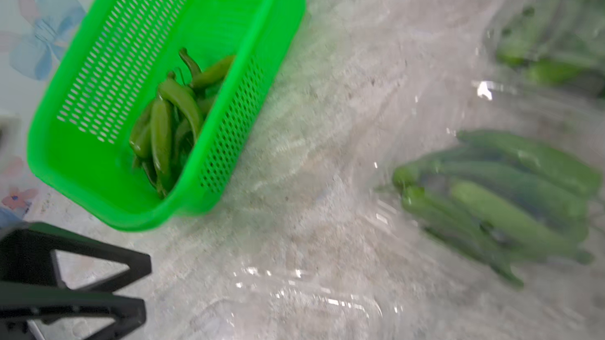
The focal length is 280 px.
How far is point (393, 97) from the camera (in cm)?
30.2
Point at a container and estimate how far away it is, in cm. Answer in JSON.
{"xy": [586, 301], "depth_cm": 21.3}
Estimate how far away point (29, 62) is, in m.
0.433
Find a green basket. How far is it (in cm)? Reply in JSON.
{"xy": [220, 10], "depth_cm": 41.9}
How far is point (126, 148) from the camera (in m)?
0.406
